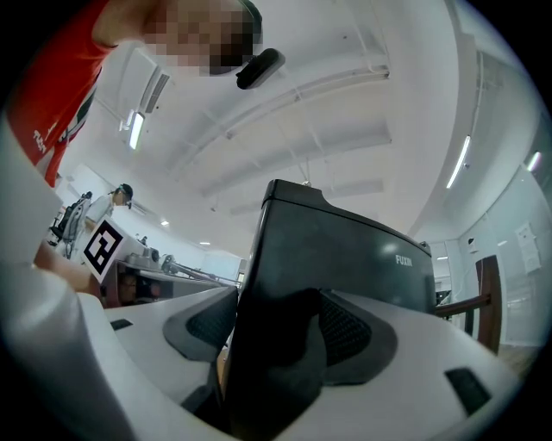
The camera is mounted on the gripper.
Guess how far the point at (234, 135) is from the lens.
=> about 222.3 centimetres
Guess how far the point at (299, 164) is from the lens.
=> about 217.6 centimetres
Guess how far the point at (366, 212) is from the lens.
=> about 381.6 centimetres
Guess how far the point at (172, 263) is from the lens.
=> about 208.1 centimetres
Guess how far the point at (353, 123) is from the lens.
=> about 179.7 centimetres
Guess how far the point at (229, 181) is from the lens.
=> about 374.9 centimetres
